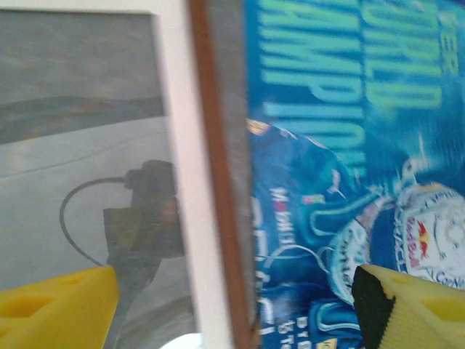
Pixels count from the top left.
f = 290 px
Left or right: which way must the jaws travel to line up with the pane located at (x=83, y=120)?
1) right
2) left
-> 2)
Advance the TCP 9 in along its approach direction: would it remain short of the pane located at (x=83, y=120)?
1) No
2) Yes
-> 1)
